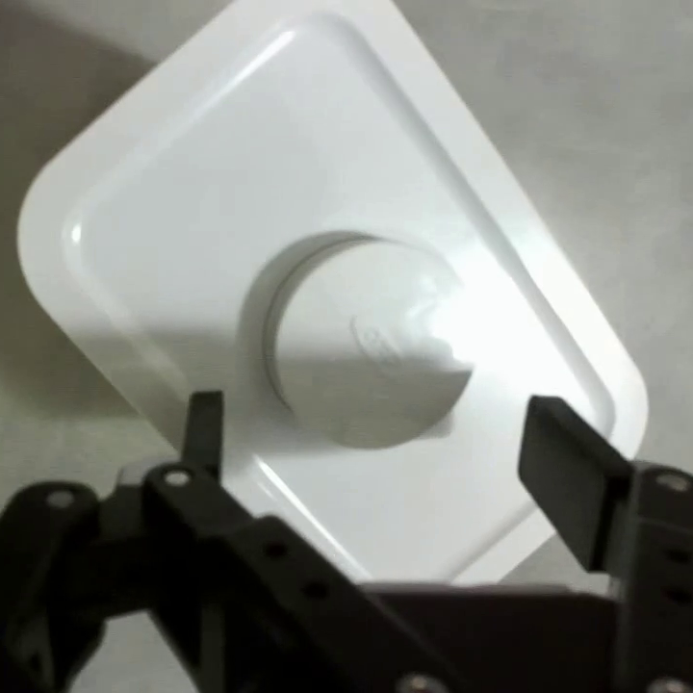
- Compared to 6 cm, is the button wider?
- No.
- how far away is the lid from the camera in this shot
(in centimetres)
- The camera is 16.1 cm from the lid.
